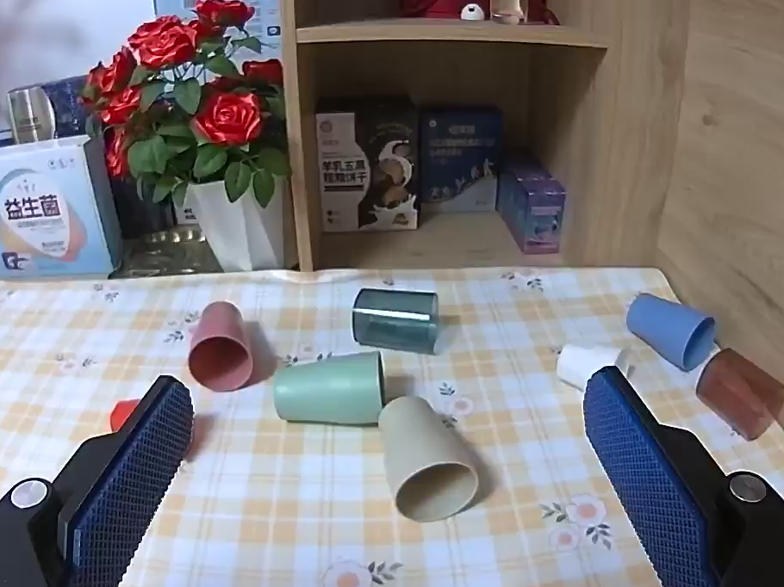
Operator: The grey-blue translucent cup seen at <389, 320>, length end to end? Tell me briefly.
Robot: Somewhere around 9.7 centimetres.
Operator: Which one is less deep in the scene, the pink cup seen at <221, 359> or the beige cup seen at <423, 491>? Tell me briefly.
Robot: Going with the beige cup.
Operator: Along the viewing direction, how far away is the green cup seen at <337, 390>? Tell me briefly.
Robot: 48.6 centimetres from the camera.
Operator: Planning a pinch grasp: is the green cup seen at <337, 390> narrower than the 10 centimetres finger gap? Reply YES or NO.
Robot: YES
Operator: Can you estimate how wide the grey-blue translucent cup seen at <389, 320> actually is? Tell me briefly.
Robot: 6.9 centimetres or so.
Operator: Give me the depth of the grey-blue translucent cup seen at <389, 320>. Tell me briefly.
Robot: Roughly 60.4 centimetres.
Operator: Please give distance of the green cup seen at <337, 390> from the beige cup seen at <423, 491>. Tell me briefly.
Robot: Just about 12.5 centimetres.
